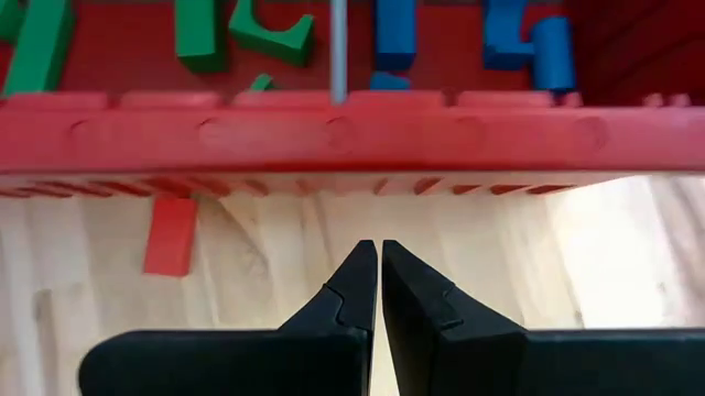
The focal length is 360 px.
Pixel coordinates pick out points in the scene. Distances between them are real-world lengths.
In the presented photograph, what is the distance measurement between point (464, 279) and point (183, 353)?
279 millimetres

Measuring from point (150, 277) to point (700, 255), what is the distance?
0.448 m

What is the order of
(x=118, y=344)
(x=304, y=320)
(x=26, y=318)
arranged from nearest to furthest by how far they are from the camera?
(x=118, y=344), (x=304, y=320), (x=26, y=318)

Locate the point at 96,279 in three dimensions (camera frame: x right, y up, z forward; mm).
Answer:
(-203, -65, 282)

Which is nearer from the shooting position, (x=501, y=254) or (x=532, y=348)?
(x=532, y=348)

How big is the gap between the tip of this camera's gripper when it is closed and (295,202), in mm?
191

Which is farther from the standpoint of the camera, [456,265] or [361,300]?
[456,265]

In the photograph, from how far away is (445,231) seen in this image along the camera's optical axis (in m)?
0.290

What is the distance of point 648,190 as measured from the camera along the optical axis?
297 millimetres

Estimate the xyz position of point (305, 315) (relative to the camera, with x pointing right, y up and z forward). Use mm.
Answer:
(-8, -21, 63)

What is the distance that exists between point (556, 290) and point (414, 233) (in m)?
0.124

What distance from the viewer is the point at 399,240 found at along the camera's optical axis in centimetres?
28.9

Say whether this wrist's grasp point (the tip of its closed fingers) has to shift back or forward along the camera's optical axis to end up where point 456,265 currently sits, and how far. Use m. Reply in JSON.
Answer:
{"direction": "forward", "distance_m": 0.178}

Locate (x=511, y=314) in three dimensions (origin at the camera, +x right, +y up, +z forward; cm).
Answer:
(12.9, -9.3, 28.3)

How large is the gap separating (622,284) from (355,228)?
0.224 metres

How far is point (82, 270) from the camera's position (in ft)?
0.928

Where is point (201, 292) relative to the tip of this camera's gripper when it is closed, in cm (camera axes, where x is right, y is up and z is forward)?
(-12.9, -5.6, 17.2)

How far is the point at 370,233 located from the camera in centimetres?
28.9

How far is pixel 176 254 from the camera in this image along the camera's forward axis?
27.4cm

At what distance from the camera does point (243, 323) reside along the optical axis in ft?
0.915

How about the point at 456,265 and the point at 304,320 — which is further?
the point at 456,265

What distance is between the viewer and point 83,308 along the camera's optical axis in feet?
0.917

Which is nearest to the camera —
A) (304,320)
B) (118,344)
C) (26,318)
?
(118,344)

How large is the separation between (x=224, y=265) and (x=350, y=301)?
0.794ft

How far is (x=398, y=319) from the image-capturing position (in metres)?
0.080

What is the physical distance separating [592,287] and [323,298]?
0.992 feet

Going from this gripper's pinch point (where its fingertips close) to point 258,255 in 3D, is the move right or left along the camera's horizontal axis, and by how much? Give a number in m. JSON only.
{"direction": "left", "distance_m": 0.085}
